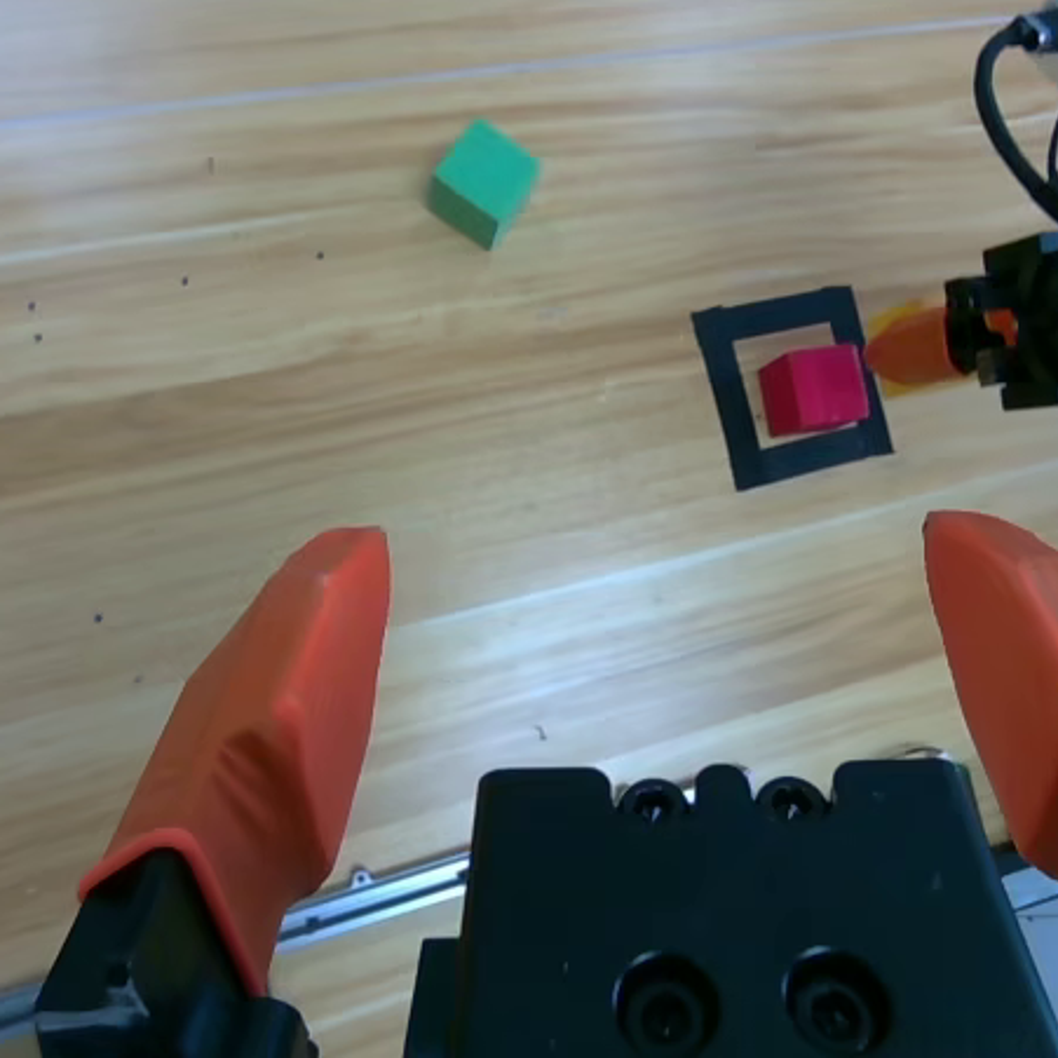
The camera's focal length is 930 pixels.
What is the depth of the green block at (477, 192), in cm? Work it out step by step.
Real span: about 5.1 cm
Opposite edges: (455, 226), (511, 142)
Apparent span = sqrt((511 - 455)^2 + (226 - 142)^2) = 101 px
Distance from the camera = focal length * real span / apparent span = 930 * 5.1 / 101 = 47.0 cm
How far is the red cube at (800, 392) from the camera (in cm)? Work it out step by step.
Real span: about 5.3 cm
Opposite edges: (764, 399), (863, 381)
Apparent span = sqrt((863 - 764)^2 + (399 - 381)^2) = 101 px
Distance from the camera = focal length * real span / apparent span = 930 * 5.3 / 101 = 48.8 cm
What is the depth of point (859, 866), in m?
0.074
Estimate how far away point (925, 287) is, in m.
0.552
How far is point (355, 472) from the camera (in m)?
0.461
